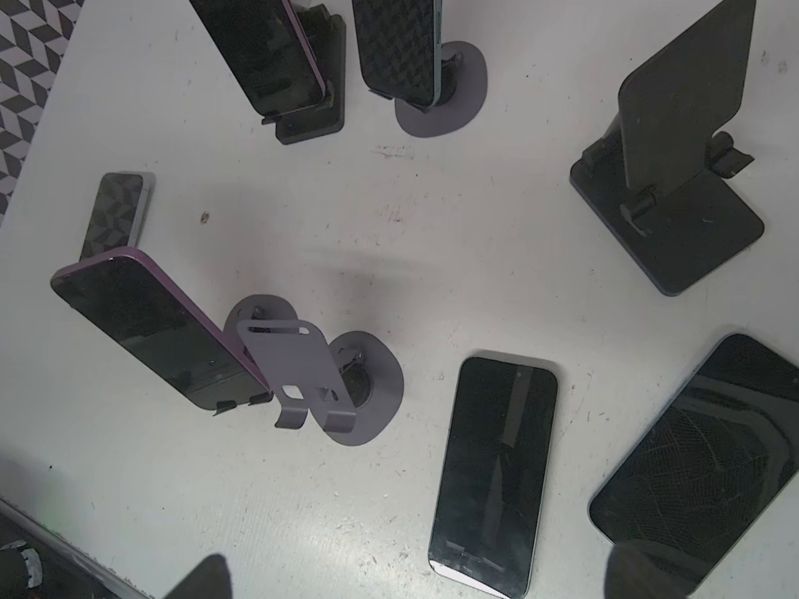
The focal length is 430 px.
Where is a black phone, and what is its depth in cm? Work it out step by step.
Pixel: (482, 545)
Edge pixels: (442, 469), (543, 486)
Apparent span = √((543 - 442)² + (486 - 469)²) = 102 px
Actual span ≈ 6.7 cm
Depth = focal length × actual span / apparent span = 430 × 6.7 / 102 = 28.2 cm
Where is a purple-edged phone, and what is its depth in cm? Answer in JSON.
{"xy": [116, 287], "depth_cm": 24.9}
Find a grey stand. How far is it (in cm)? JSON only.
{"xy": [340, 381], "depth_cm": 26.8}
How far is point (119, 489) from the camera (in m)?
0.408
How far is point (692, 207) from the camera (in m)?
0.283
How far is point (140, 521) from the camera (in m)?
0.394
